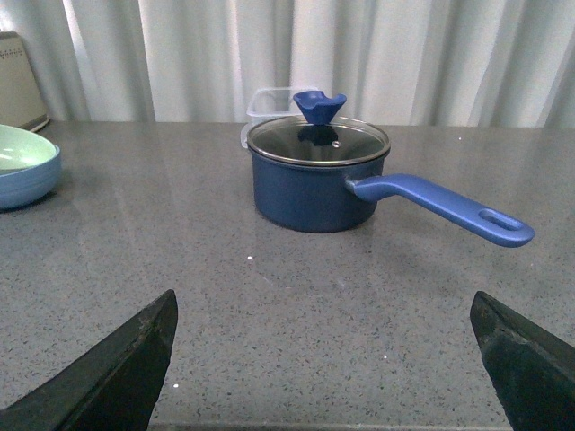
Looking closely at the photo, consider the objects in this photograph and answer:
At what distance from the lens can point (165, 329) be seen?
9.1 centimetres

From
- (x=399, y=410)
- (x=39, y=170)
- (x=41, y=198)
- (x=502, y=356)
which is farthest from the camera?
(x=41, y=198)

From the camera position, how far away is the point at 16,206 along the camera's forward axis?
1.481 ft

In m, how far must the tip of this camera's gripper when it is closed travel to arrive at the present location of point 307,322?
0.21

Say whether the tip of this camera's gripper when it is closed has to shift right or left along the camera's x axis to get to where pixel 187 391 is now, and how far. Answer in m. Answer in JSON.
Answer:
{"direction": "left", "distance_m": 0.077}

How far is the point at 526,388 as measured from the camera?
8.0 centimetres

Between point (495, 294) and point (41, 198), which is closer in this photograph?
point (495, 294)

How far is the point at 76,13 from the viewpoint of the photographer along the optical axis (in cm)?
68.8

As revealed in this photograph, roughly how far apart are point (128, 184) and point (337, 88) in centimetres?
47.0

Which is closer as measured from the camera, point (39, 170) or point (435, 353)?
point (435, 353)

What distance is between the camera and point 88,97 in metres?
0.78

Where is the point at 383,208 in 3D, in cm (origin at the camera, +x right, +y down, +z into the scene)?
(12.2, -1.4, 45.9)

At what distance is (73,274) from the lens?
0.35 metres

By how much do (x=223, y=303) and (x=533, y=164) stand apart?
1.850 feet

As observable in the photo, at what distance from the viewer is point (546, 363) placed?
7.4 centimetres

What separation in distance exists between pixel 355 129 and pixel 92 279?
1.121ft

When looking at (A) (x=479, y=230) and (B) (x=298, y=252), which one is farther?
(B) (x=298, y=252)

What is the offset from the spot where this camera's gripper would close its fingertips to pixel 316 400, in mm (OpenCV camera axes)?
(12, 100, 140)

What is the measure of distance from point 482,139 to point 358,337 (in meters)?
0.58

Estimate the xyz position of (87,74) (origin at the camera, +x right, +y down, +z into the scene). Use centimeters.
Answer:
(-42.7, -31.0, 75.6)

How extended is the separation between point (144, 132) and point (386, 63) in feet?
1.68

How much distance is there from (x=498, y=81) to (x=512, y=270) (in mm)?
569

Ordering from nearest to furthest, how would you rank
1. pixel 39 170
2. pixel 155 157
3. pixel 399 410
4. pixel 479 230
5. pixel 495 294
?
pixel 399 410 → pixel 479 230 → pixel 495 294 → pixel 39 170 → pixel 155 157

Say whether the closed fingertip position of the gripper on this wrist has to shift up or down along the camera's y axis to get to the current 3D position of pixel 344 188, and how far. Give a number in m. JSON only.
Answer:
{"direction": "up", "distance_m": 0.056}

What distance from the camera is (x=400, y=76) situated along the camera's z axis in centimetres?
73.0

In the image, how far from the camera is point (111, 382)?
69 mm

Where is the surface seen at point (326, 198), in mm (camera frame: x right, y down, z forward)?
(42, -23, 386)
